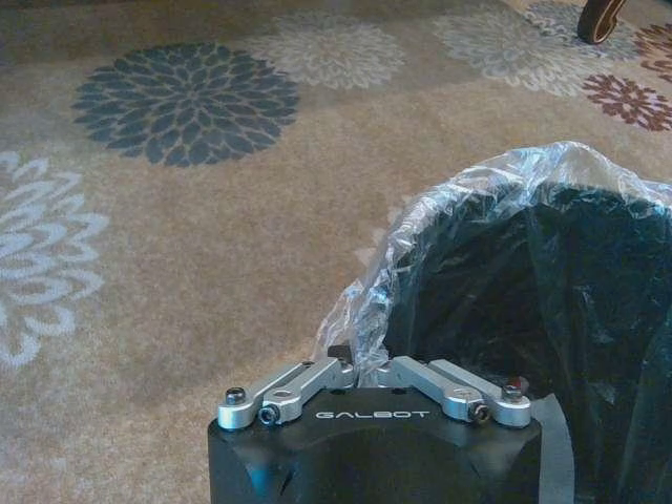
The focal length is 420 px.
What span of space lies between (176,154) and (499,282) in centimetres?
56.4

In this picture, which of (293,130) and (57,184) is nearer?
(57,184)

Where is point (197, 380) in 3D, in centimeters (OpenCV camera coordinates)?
(-14.9, 13.1, 44.0)

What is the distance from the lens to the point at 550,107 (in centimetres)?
86.9

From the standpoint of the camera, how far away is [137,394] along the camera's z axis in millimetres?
423

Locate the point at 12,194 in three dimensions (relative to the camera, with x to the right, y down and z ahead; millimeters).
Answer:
(-443, -85, 557)

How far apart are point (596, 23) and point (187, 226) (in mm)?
1131

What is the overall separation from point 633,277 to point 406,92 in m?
0.712

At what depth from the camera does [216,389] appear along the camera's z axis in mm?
437

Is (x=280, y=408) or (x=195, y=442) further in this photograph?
(x=195, y=442)

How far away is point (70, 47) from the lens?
78.4 cm

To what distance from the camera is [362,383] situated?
0.164 m

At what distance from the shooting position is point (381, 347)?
17.1 centimetres

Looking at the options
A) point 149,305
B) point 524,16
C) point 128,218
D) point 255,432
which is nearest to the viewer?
point 255,432

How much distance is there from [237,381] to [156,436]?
0.091 m

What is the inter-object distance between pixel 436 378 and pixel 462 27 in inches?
45.02

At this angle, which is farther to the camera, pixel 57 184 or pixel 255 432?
pixel 57 184

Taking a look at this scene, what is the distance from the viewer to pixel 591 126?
0.843 metres

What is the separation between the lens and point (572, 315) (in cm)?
23.1

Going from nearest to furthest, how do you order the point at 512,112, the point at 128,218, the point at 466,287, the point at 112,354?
the point at 466,287 < the point at 112,354 < the point at 128,218 < the point at 512,112

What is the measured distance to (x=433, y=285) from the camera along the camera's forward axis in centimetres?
22.3

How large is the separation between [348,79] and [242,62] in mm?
215

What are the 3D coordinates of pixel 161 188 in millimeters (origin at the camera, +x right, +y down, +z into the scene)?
(-256, -100, 598)
